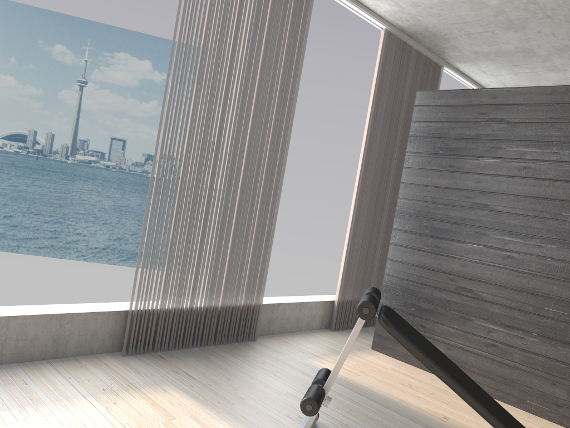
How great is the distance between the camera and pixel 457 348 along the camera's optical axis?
3.57 m

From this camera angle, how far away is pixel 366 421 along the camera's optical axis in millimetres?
2655

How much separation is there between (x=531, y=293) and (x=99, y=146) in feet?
101

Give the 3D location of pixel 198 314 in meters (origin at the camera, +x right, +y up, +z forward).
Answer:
(-0.59, -0.68, 3.36)

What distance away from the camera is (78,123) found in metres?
30.3

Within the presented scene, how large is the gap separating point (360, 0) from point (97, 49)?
30.1 meters

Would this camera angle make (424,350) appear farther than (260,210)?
No

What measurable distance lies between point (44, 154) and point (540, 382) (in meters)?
31.6

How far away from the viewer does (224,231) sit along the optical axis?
11.1ft

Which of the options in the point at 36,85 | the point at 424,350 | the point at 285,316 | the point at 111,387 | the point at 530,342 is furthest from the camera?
the point at 36,85

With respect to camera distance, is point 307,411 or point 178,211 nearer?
point 307,411

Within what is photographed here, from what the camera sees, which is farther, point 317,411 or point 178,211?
point 178,211

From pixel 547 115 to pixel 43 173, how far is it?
3138 centimetres

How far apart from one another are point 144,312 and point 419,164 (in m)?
2.35

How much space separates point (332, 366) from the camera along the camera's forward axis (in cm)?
347

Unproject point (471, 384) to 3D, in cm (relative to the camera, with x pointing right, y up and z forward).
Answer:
(81, -74, 214)

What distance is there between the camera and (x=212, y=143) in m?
3.23

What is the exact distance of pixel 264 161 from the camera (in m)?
3.57

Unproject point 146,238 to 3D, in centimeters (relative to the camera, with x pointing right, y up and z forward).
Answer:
(-84, -15, 300)

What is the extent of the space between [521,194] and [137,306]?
263 centimetres

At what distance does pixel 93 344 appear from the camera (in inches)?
115

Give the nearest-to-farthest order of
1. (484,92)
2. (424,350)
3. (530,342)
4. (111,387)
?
(424,350) → (111,387) → (530,342) → (484,92)

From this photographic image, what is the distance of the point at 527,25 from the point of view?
3894 mm
